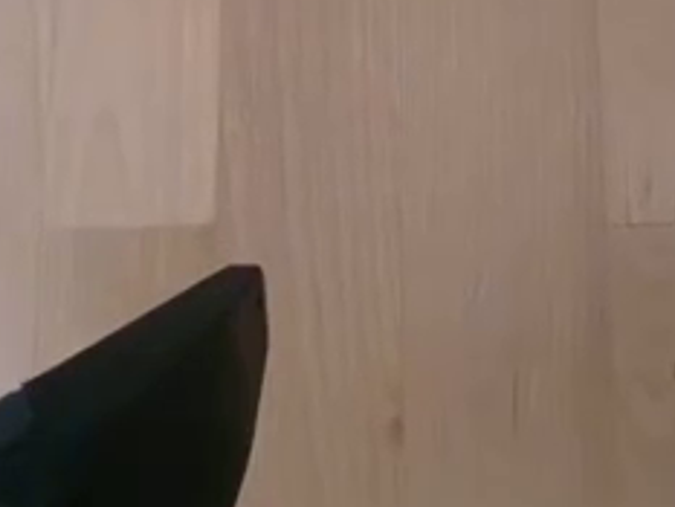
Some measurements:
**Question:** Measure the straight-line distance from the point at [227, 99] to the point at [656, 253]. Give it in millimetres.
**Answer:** 110 millimetres

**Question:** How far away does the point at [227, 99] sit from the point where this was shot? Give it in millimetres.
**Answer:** 237 millimetres

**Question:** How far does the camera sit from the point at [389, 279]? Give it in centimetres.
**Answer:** 22.2 centimetres

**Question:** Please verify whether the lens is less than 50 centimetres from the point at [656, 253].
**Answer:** Yes

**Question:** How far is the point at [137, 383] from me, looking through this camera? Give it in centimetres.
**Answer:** 7.7 centimetres

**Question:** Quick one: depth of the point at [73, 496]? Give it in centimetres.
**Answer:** 6.5 centimetres

